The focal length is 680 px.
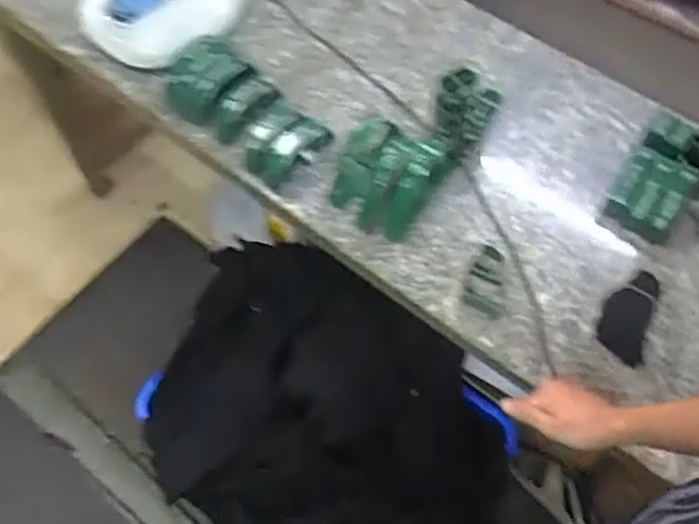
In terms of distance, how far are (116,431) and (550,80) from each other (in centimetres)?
120.2

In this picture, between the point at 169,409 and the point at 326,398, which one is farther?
the point at 169,409

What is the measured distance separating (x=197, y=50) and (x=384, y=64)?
306mm

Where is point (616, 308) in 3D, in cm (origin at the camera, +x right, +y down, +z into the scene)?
(34.9, 6.1, 88.4)

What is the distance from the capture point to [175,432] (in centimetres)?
113.3

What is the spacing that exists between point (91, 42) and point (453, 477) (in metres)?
0.986

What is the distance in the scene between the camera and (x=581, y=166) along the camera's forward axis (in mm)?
1028

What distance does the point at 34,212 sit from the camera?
1.903m

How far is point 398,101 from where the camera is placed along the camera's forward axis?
1.079 m

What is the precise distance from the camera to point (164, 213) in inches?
75.81

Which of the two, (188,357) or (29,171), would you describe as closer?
(188,357)

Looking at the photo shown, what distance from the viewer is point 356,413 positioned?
1.049 m

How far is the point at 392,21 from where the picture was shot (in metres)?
1.116

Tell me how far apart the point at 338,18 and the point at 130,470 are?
1.079 meters

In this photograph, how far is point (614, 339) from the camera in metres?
0.892

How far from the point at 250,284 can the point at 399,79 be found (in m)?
0.465

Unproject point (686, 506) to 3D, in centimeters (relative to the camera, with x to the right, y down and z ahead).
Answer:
(20.2, 14.6, 40.5)

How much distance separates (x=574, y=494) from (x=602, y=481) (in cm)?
8.6

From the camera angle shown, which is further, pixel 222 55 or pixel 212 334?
pixel 212 334

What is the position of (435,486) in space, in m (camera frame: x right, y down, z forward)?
(0.149, 0.387, 1.166)

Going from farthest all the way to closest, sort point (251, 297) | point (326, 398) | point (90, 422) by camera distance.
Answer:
1. point (90, 422)
2. point (251, 297)
3. point (326, 398)

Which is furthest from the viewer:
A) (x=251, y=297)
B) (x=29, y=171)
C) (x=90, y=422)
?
(x=29, y=171)

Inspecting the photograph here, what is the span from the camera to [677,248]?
954 millimetres
